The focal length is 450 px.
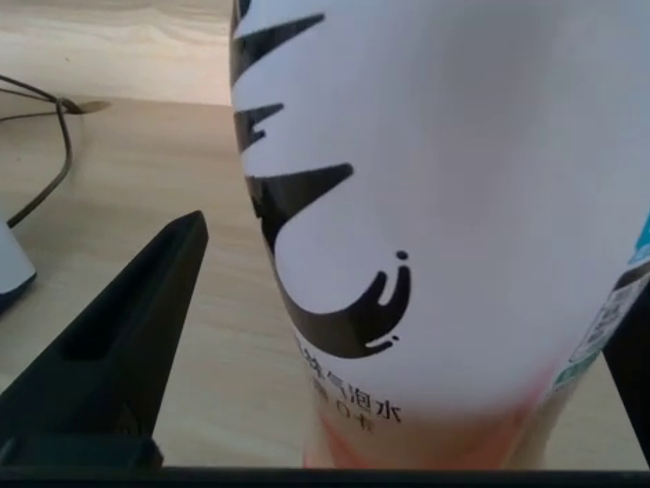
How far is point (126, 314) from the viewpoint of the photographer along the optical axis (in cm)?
8.9

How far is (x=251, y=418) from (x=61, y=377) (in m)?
0.131

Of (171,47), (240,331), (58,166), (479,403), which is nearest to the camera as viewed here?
(479,403)

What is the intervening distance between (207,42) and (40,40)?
247 mm

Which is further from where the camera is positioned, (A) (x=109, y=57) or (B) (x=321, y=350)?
(A) (x=109, y=57)

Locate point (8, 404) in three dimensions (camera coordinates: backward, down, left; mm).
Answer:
(-68, 24, 46)

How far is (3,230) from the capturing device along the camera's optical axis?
249 millimetres

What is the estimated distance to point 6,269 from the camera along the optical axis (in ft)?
0.825

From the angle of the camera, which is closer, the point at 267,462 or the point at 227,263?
the point at 267,462

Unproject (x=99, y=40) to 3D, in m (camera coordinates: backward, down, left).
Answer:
(-0.560, -0.248, 0.274)

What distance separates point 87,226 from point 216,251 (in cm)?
10.8

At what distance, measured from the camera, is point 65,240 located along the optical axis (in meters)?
0.317

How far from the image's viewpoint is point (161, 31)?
0.523m

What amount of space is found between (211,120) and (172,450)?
393 millimetres

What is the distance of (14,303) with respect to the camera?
0.263 m

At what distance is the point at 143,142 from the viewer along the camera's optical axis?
46.2 centimetres

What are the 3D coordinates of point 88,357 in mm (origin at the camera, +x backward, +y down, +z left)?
(-80, 20, 41)

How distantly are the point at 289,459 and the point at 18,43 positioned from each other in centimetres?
67.6

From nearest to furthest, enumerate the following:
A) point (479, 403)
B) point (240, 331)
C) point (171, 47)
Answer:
point (479, 403) → point (240, 331) → point (171, 47)

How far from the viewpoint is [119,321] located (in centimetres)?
8.7

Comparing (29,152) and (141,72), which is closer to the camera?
(29,152)

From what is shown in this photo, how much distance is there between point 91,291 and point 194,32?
0.359 metres

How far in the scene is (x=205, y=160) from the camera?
41.6 cm
